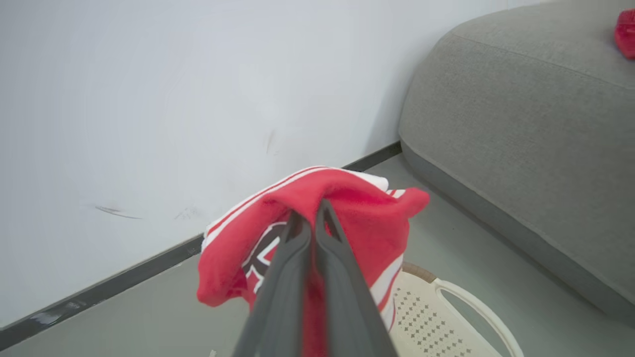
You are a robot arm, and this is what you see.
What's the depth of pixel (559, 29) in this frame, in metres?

0.309

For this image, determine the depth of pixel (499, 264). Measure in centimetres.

43.5

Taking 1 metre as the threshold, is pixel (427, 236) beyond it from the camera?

no

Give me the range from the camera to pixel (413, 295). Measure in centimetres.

29.8

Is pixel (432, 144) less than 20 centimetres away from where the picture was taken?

no

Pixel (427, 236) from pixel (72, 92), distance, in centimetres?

57.3

